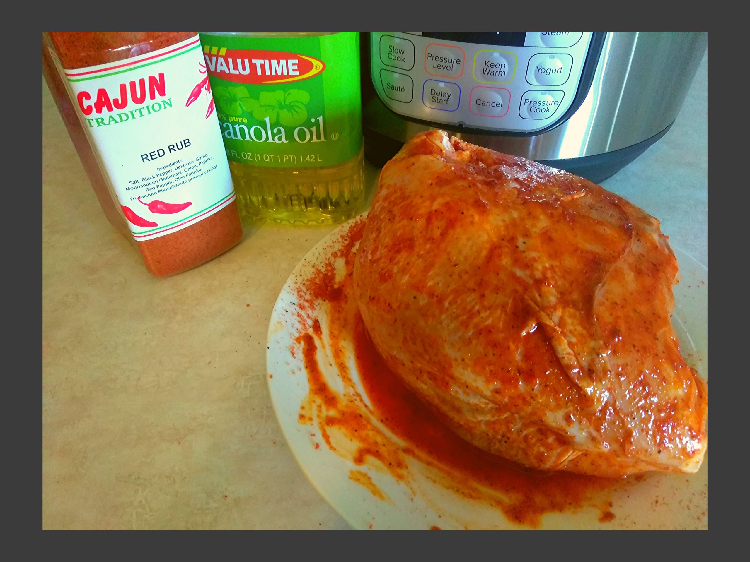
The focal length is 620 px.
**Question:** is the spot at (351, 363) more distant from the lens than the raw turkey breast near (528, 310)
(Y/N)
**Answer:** Y.

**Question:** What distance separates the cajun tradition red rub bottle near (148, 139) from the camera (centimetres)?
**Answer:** Maybe 38.7cm.

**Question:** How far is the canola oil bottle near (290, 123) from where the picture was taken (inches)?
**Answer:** Around 17.1in.

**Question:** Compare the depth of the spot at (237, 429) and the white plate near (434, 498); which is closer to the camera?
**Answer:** Closer: the white plate near (434, 498)

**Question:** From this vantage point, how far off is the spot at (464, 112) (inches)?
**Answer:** It's about 17.2in away.

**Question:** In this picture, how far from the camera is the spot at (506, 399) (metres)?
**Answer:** Somewhere near 0.308m.

